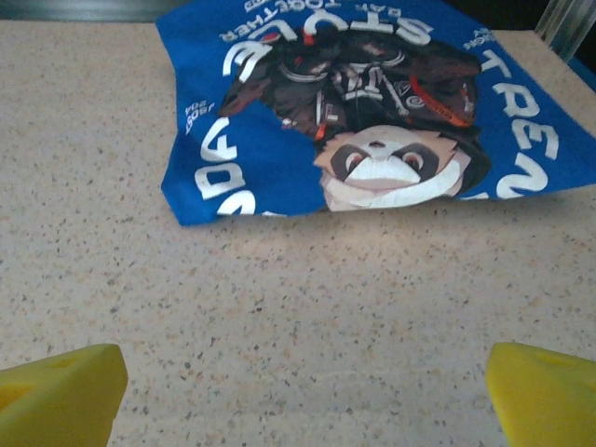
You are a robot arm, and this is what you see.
- Is the spot at pixel (205, 194) further away from the camera than the spot at pixel (322, 353)?
- Yes
- The spot at pixel (326, 382) or the spot at pixel (499, 46), farther from camera?
- The spot at pixel (499, 46)
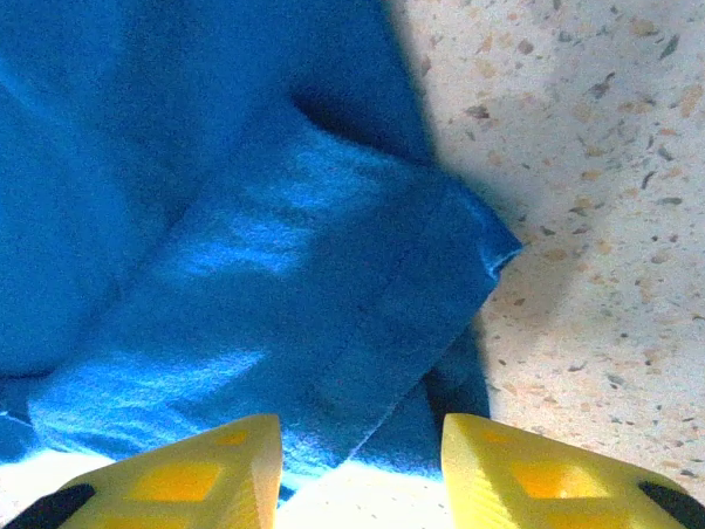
- The spot at pixel (371, 512) or the spot at pixel (458, 205), farther from camera?
- The spot at pixel (371, 512)
